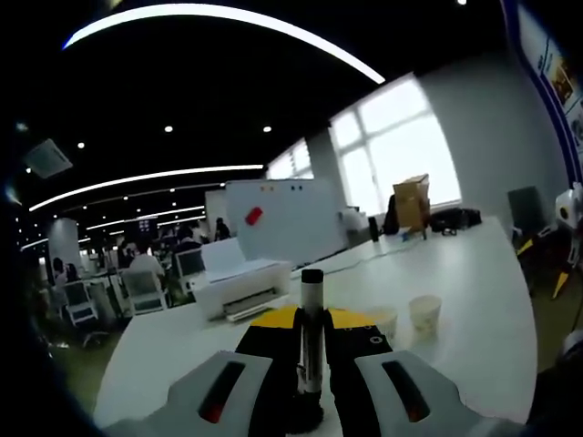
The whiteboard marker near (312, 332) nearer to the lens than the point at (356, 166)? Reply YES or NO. YES.
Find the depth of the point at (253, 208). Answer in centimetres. 113.6 cm.
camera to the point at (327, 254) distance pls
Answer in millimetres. 1460 mm.
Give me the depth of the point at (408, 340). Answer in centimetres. 31.2 cm.
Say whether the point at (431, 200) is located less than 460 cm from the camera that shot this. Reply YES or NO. YES.
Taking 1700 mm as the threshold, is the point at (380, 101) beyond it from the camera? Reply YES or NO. YES.
